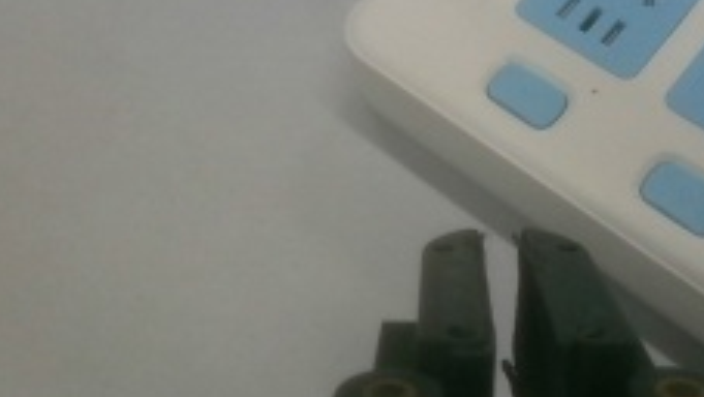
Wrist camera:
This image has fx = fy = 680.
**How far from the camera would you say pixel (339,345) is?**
Roughly 16.8 cm.

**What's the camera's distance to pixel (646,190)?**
Roughly 13.7 cm.

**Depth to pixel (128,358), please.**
Roughly 17.9 cm.

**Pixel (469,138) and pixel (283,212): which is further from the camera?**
Pixel (283,212).

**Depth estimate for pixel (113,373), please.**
Roughly 17.8 cm.

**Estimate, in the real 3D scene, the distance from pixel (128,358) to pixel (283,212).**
Roughly 5.4 cm.

